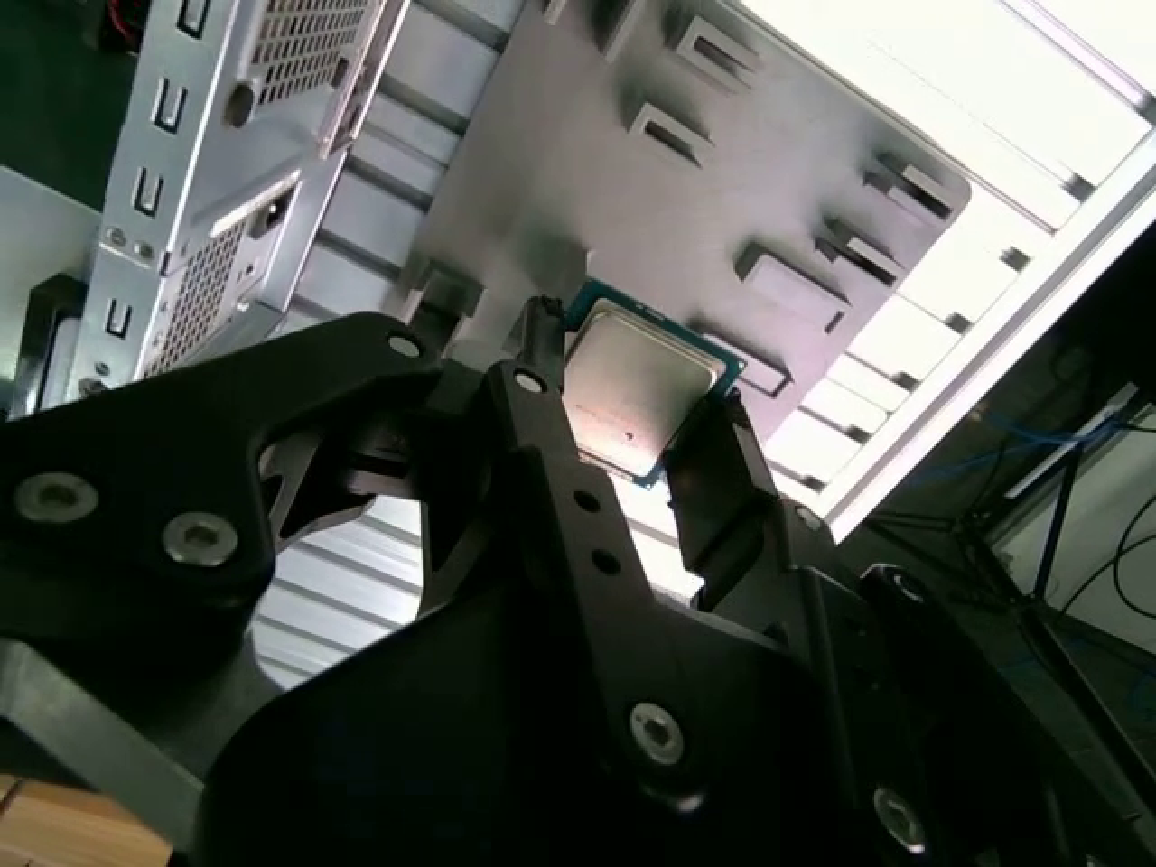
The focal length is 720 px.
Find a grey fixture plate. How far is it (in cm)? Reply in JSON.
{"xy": [784, 167], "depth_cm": 32.4}
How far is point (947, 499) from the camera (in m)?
1.468
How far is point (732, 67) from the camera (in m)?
0.292
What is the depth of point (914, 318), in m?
0.370
